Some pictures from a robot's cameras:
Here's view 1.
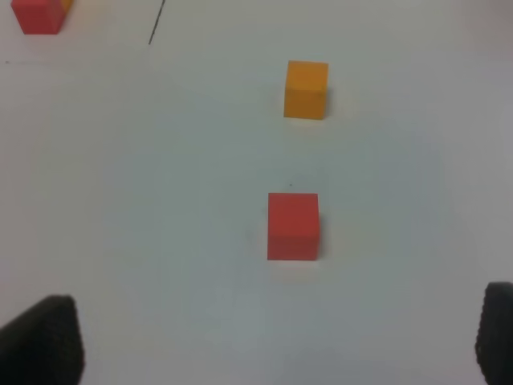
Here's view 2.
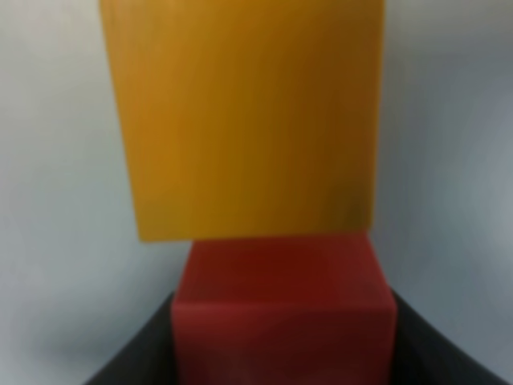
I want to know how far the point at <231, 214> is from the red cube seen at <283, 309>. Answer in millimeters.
26mm
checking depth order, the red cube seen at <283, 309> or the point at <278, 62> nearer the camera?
the point at <278, 62>
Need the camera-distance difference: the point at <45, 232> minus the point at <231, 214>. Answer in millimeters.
39mm
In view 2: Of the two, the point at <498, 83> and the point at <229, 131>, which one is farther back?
the point at <498, 83>
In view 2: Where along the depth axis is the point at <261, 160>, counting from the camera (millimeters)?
82mm
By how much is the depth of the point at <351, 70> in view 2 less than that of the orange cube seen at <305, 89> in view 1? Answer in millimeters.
398mm
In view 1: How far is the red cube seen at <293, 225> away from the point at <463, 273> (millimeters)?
147mm
